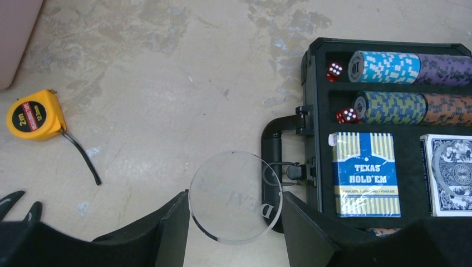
Operator: the rectangular card deck at (366, 184) how wide
In centimetres, please. Number only.
Robot: 7
